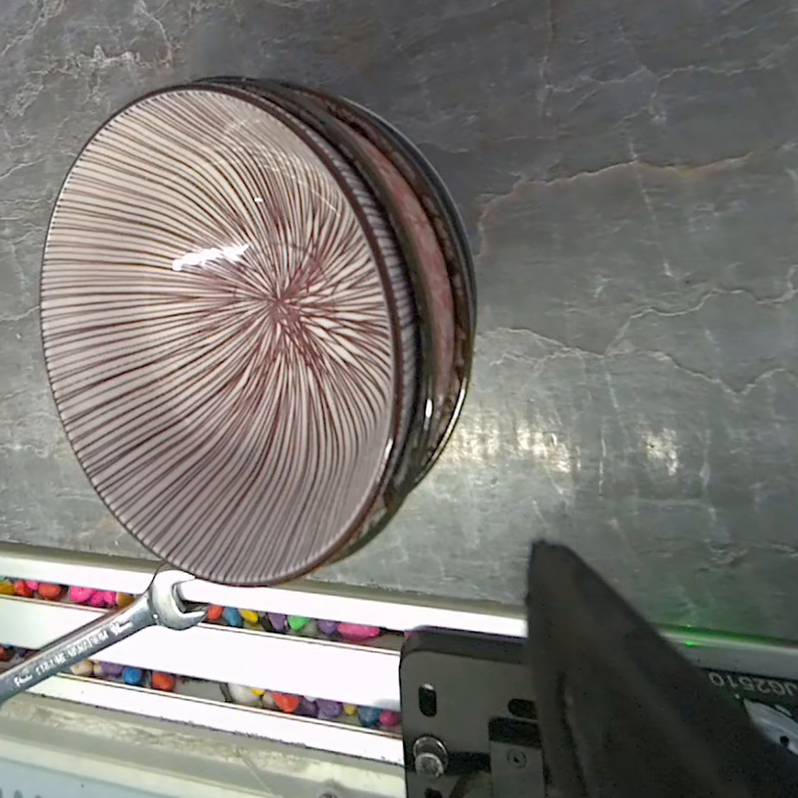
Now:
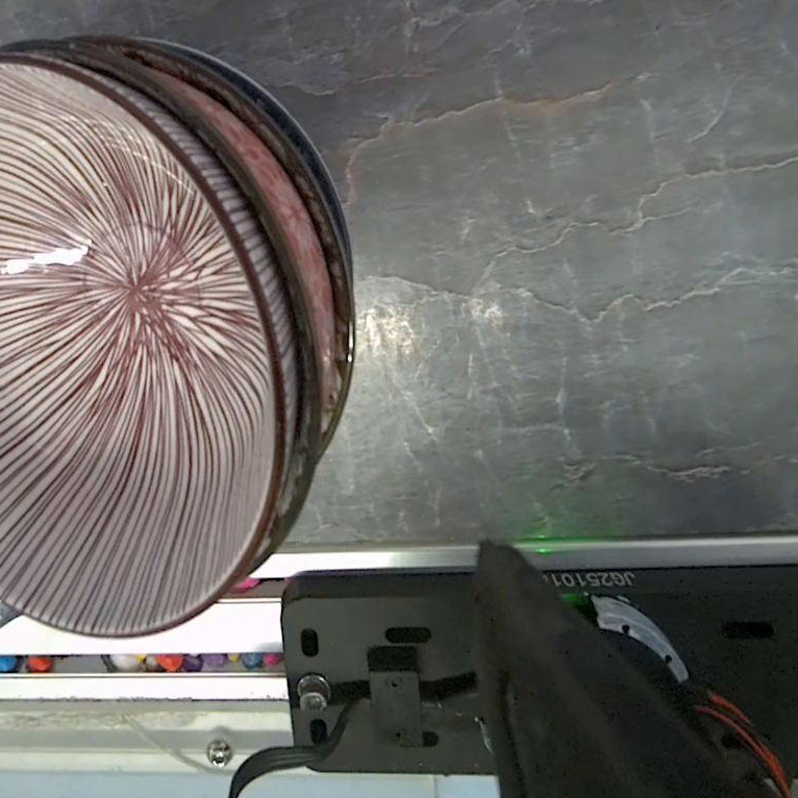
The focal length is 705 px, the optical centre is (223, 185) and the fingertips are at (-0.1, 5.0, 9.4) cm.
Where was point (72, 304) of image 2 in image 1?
[223, 313]
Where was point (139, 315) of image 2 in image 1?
[280, 325]
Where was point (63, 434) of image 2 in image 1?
[207, 425]
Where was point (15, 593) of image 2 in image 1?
[155, 549]
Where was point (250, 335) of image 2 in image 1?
[378, 341]
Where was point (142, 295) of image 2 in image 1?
[283, 307]
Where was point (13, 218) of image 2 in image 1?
[179, 233]
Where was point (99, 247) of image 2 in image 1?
[249, 263]
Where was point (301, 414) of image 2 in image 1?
[417, 393]
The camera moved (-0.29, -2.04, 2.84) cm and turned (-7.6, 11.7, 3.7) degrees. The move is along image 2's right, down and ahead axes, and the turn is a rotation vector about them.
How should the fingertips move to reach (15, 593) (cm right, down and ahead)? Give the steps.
Same point in image 1: (155, 549)
Lens distortion: small
With the camera's turn undone = (155, 549) rotated by (7.6, -11.7, -3.7) degrees = (34, 456)
Disparity in y = 456 - 593 = -137 px
Pixels from centre = 456 - 185 = 271 px
Depth = (focal length * move down - pixels from centre * move ahead) / disparity = (705 * (-2.04) - 271 * 2.84) / (-137) = (-1438.2 - 769.64) / (-137) = -2207.84 / (-137) = 16.1 cm
Right of the camera: about -4.8 cm
Down from the camera: about 8.8 cm
Offset = (right, down, depth) - fingertips = (-4.8, 8.8, 16.1) - (-0.1, 5.0, 9.4) = (-4.7, 3.8, 6.7) cm
Between the fingers? no
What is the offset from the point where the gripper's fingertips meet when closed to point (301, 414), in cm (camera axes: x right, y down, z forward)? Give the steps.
Same point in image 1: (417, 393)
Lens distortion: small
With the camera's turn undone = (417, 393) rotated by (7.6, -11.7, -3.7) degrees = (274, 282)
Disparity in y = 282 - 414 = -132 px
Pixels from centre = 282 - 185 = 97 px
Depth = (focal length * move down - pixels from centre * move ahead) / disparity = (705 * (-2.04) - 97 * 2.84) / (-132) = (-1438.2 - 275.48) / (-132) = -1713.68 / (-132) = 13.0 cm
Right of the camera: about 1.4 cm
Down from the camera: about 4.0 cm
Offset = (right, down, depth) - fingertips = (1.4, 4.0, 13.0) - (-0.1, 5.0, 9.4) = (1.5, -1.0, 3.6) cm
Between the fingers? no
